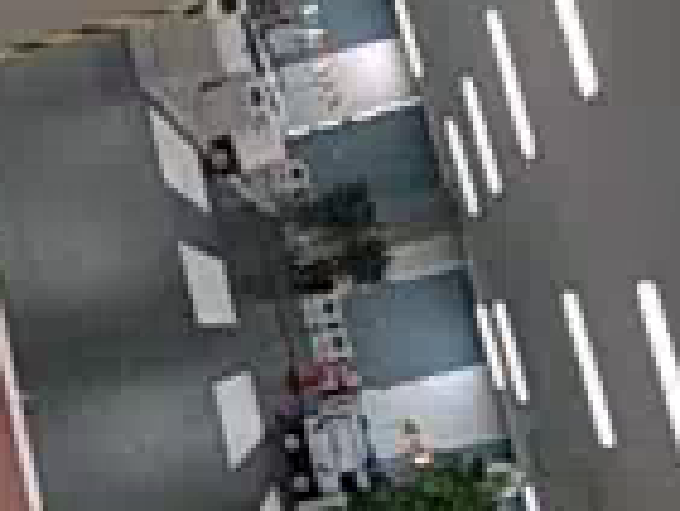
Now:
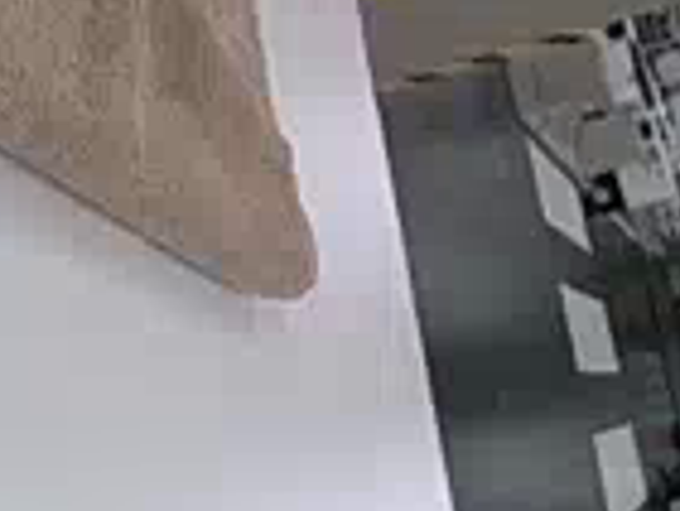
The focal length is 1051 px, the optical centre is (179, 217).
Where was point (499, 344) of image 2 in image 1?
[119, 304]
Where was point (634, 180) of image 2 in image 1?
[247, 145]
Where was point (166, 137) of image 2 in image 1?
out of view
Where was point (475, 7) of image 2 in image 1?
out of view
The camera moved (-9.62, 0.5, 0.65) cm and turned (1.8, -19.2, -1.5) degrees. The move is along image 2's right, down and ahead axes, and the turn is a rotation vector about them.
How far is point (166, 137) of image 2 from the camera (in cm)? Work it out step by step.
Same point in image 1: out of view, so can't triangulate
Depth by eye ≈ 36.8 cm
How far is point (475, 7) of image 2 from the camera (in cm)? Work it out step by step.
Same point in image 1: out of view, so can't triangulate
Depth by eye ≈ 257.8 cm
